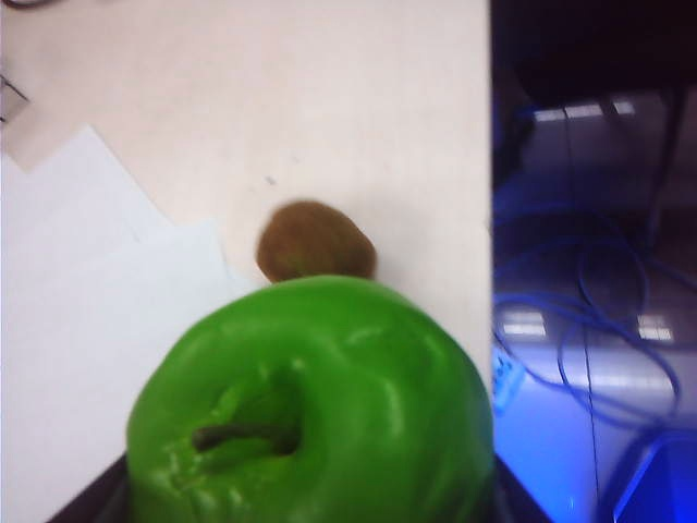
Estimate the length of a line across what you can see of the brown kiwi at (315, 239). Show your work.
Physical size ≈ 6.1 cm
Opposite edges: (257, 242), (367, 238)
Apparent size = sqrt((367 - 257)^2 + (242 - 238)^2) = 110 px
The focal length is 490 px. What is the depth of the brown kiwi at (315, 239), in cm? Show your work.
Distance = focal length * physical size / apparent size = 490 * 6.1 / 110 = 27.2 cm
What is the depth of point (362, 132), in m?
0.35
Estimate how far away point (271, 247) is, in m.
0.27
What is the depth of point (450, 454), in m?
0.08
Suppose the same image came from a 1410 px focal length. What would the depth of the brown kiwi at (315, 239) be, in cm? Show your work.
Distance = focal length * physical size / apparent size = 1410 * 6.1 / 110 = 78.2 cm
